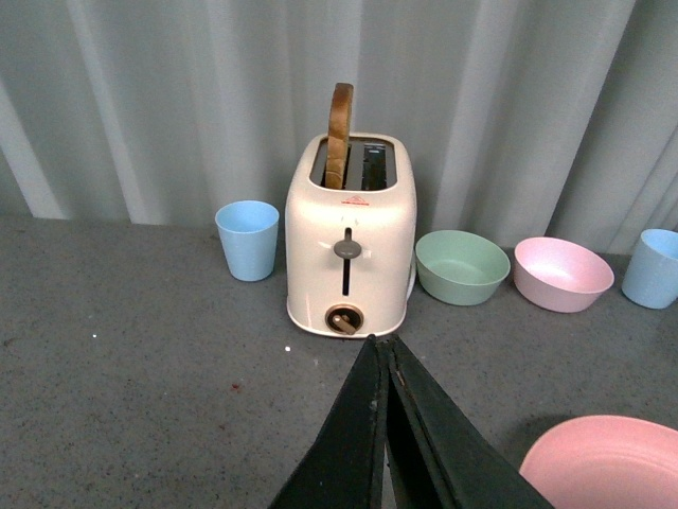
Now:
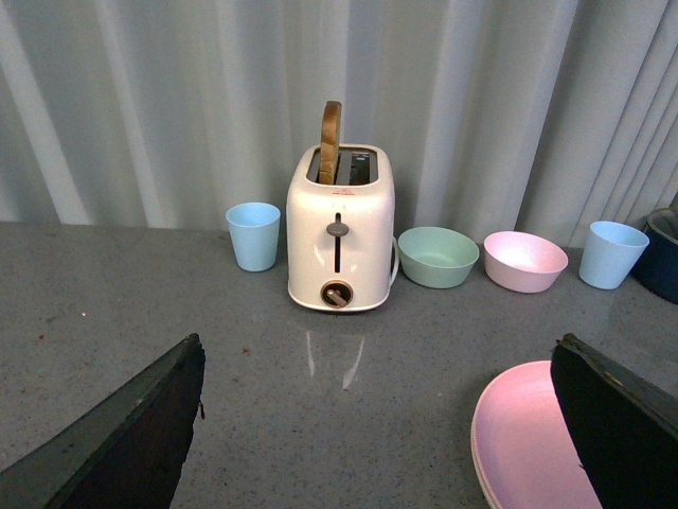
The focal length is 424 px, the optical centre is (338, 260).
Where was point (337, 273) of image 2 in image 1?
[345, 296]
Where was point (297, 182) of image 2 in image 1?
[299, 185]
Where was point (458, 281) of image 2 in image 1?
[483, 298]
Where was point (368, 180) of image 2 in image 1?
[384, 182]
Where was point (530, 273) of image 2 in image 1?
[570, 292]
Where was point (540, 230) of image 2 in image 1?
[577, 233]
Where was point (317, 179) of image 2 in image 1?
[323, 181]
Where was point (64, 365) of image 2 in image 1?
[17, 404]
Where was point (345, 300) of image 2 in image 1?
[354, 327]
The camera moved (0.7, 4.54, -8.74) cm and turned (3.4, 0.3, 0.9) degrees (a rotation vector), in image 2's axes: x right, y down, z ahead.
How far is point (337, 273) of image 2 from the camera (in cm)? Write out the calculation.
Same point in image 1: (345, 296)
Lens distortion: small
With the camera's turn undone = (345, 296) rotated by (-3.4, -0.3, -0.9) degrees = (344, 321)
Parallax in y = 321 - 273 = 48 px
Pixels from centre = 321 - 260 = 61 px
Depth = (focal length · move down - pixels from centre · move ahead) / parallax = (424 · 4.54 - 61 · (-8.74)) / 48 = (1924.96 - (-533.14)) / 48 = 2458.1 / 48 = 51.2 cm
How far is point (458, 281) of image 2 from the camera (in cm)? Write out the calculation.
Same point in image 1: (483, 298)
Lens distortion: small
With the camera's turn undone = (483, 298) rotated by (-3.4, -0.3, -0.9) degrees = (482, 321)
Parallax in y = 321 - 281 = 40 px
Pixels from centre = 321 - 260 = 61 px
Depth = (focal length · move down - pixels from centre · move ahead) / parallax = (424 · 4.54 - 61 · (-8.74)) / 40 = (1924.96 - (-533.14)) / 40 = 2458.1 / 40 = 61.5 cm
